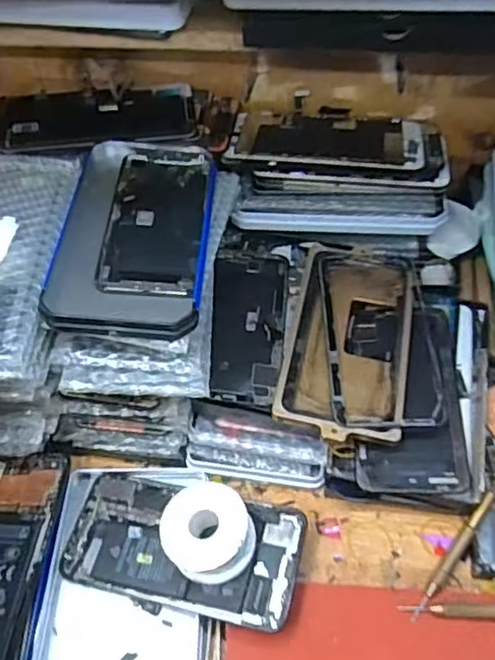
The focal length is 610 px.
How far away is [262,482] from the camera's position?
0.430 metres

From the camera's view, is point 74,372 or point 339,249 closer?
point 74,372

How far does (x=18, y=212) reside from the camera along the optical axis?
400 mm

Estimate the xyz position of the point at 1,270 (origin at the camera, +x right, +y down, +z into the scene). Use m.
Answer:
(-0.151, -0.036, 0.369)

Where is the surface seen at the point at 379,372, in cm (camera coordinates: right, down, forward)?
(9.3, 3.0, 42.7)

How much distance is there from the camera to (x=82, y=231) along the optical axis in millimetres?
401

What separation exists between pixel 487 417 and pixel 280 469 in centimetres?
15.7

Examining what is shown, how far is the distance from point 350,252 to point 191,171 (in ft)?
0.460

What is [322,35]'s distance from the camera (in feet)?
1.301

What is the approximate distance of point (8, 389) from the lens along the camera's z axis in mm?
365

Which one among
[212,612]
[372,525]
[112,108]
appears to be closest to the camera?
[212,612]

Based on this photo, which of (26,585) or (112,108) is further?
(112,108)

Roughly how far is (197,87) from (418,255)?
229 mm

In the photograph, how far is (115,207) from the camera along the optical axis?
41.9cm

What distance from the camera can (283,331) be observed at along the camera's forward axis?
0.447m

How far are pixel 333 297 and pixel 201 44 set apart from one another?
0.203 m

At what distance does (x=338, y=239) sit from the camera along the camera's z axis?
0.513 metres

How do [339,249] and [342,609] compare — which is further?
[339,249]

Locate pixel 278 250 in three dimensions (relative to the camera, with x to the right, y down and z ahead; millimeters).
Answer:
(25, -65, 498)

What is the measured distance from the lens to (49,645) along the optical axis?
365mm

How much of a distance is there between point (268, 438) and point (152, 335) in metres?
0.117

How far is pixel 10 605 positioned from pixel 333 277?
0.322 meters

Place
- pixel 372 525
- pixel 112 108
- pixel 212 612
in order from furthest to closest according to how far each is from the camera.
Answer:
pixel 112 108 → pixel 372 525 → pixel 212 612
